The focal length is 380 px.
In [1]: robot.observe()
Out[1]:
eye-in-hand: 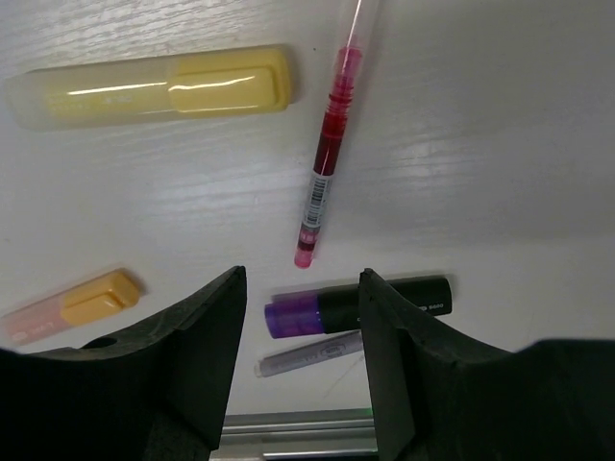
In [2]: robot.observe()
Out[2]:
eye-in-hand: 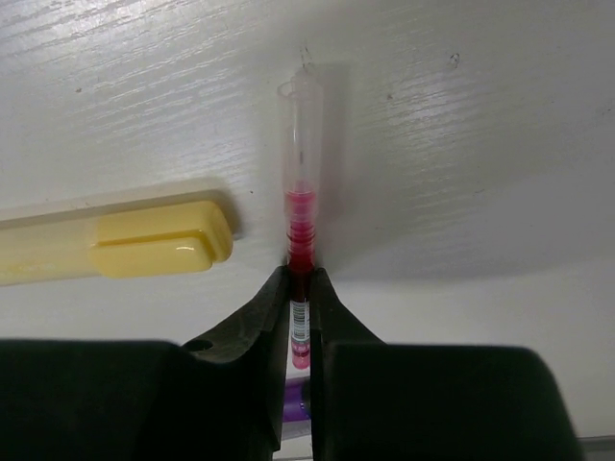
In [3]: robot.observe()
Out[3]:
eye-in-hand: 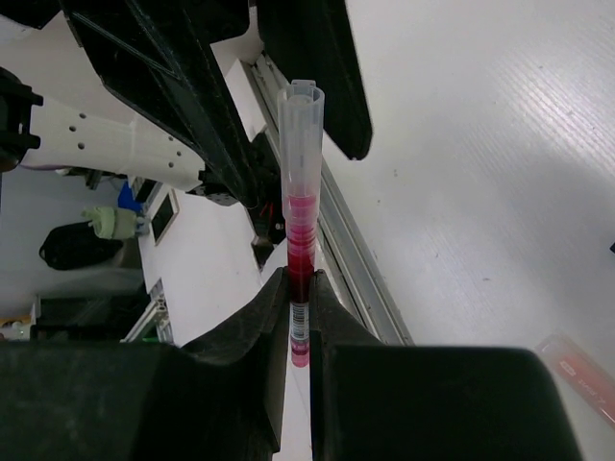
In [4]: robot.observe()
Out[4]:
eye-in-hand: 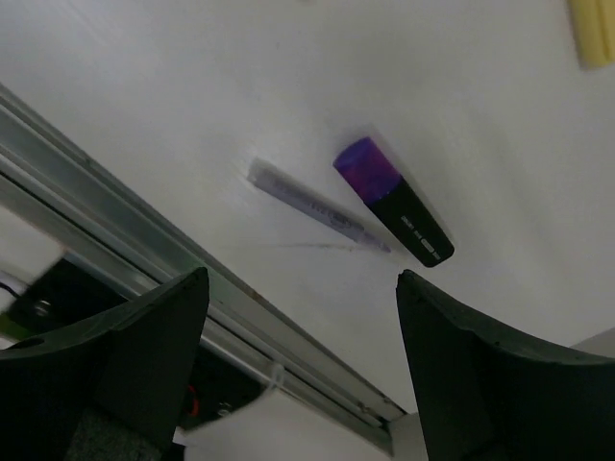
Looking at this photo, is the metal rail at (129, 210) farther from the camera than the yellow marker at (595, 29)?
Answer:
yes
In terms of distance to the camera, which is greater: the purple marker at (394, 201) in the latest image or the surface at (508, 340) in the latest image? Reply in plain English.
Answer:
Of the two, the purple marker at (394, 201) in the latest image and the surface at (508, 340) in the latest image, the farther is the purple marker at (394, 201) in the latest image.
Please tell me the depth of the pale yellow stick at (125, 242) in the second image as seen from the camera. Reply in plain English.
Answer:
The pale yellow stick at (125, 242) in the second image has a depth from the camera of 121 mm.
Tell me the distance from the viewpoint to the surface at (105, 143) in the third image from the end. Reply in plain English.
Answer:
The surface at (105, 143) in the third image from the end is at a depth of 112 mm.
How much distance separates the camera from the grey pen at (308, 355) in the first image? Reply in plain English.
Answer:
The scene depth at the grey pen at (308, 355) in the first image is 247 mm.
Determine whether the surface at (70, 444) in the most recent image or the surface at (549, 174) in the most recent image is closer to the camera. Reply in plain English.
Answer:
Comparing the surface at (70, 444) in the most recent image and the surface at (549, 174) in the most recent image, the smaller distance from the camera belongs to the surface at (70, 444) in the most recent image.
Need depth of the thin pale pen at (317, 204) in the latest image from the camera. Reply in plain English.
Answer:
The scene depth at the thin pale pen at (317, 204) in the latest image is 235 mm.
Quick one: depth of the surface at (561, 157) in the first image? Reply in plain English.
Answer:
The distance between the camera and the surface at (561, 157) in the first image comes out to 165 mm.
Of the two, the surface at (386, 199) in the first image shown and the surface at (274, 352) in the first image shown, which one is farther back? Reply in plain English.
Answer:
Comparing the surface at (386, 199) in the first image shown with the surface at (274, 352) in the first image shown, the object at greater depth is the surface at (274, 352) in the first image shown.
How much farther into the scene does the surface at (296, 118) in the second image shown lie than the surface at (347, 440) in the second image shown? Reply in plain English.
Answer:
Taking the surface at (347, 440) in the second image shown as the reference, the surface at (296, 118) in the second image shown is farther away by 76 mm.
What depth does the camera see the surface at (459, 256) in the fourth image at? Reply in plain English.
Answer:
The scene depth at the surface at (459, 256) in the fourth image is 268 mm.
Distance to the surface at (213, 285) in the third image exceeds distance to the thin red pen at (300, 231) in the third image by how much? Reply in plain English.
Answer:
From the camera, the surface at (213, 285) in the third image is more distant than the thin red pen at (300, 231) in the third image by 628 mm.
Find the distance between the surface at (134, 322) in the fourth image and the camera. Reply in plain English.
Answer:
The depth of the surface at (134, 322) in the fourth image is 90 mm.
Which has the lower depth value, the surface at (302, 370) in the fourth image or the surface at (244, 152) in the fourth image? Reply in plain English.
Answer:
Looking at the surface at (302, 370) in the fourth image and the surface at (244, 152) in the fourth image, what sits nearer the lens is the surface at (244, 152) in the fourth image.
